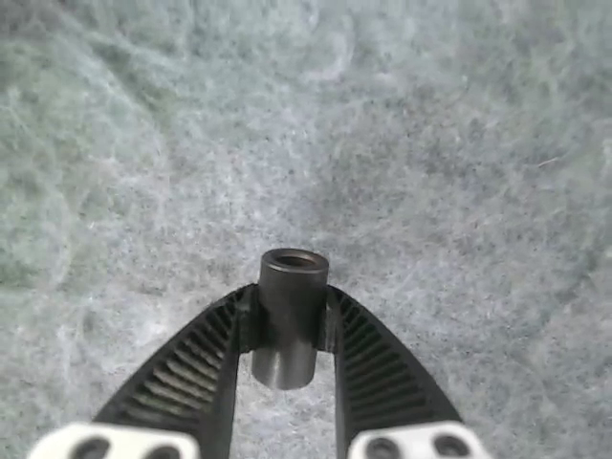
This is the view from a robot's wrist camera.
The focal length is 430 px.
> Is the gap between the camera and the sleeve near 288,325 smaller than 5 centimetres?
no
> Is point 71,301 less than 10 centimetres out from the lens?
no
> Work out how far point 482,35 is from the camera's viewpoint. [centimetres]
~13 centimetres
